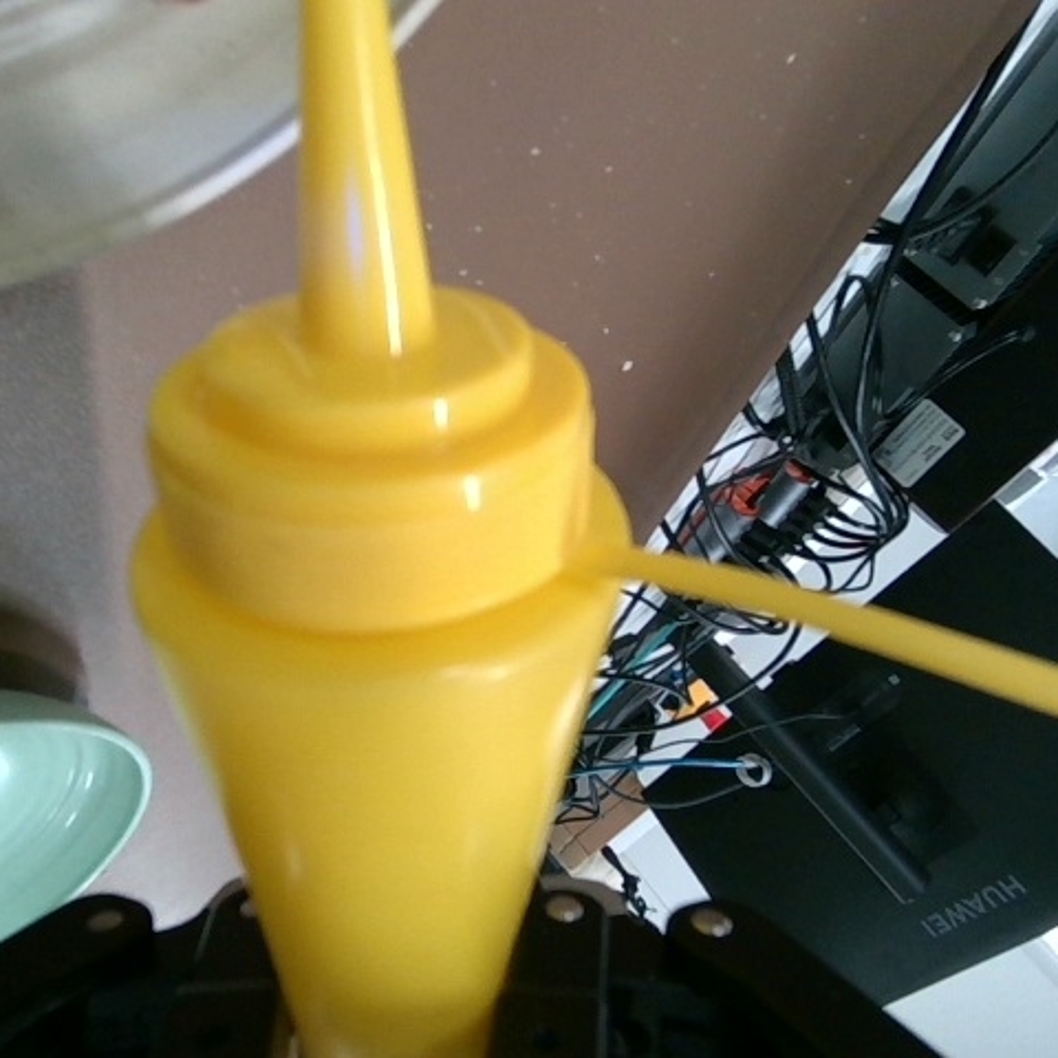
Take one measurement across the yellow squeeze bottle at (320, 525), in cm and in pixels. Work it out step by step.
Physical span ~ 4.0 cm
Edge pixels: (157, 506), (568, 555)
Apparent span = sqrt((568 - 157)**2 + (555 - 506)**2) = 414 px
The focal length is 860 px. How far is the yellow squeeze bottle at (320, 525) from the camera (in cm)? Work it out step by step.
Distance from the camera = focal length * physical span / apparent span = 860 * 4.0 / 414 = 8.3 cm
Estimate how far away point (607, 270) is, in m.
0.282
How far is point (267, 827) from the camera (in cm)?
8.7
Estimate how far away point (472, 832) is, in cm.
8.8
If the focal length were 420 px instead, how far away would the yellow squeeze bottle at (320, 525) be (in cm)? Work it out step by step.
Distance from the camera = focal length * physical span / apparent span = 420 * 4.0 / 414 = 4.1 cm
